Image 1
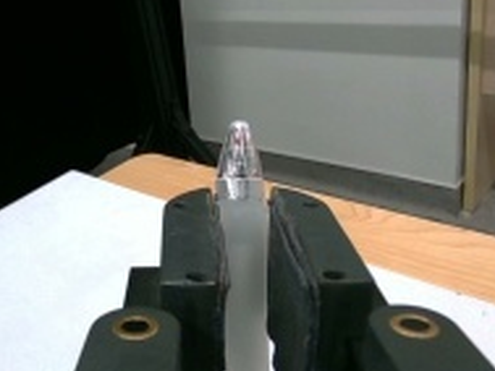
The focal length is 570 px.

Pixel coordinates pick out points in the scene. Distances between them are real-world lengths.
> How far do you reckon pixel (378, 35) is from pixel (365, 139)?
0.29m
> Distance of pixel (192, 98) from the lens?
1.93m
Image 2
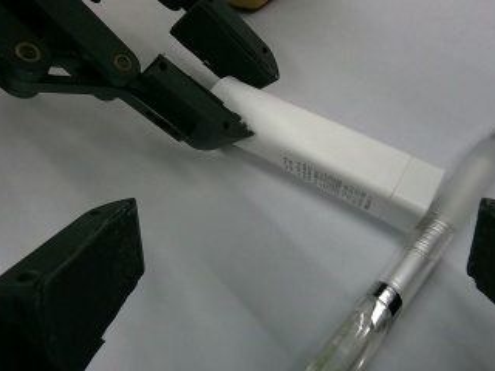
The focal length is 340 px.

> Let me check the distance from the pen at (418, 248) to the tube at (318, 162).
0.04m
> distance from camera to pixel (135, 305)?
0.12m
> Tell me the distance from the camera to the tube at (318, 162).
0.11m
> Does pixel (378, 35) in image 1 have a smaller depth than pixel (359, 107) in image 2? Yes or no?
no
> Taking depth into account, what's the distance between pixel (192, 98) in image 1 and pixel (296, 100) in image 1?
0.41m
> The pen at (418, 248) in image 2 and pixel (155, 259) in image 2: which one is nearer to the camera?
the pen at (418, 248) in image 2
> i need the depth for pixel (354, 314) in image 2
0.10m
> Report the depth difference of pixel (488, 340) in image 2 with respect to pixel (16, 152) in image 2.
-0.07m
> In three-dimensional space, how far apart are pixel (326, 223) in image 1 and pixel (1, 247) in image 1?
0.45m
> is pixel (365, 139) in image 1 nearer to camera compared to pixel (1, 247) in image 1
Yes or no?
no
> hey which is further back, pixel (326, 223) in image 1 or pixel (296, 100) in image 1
pixel (296, 100) in image 1
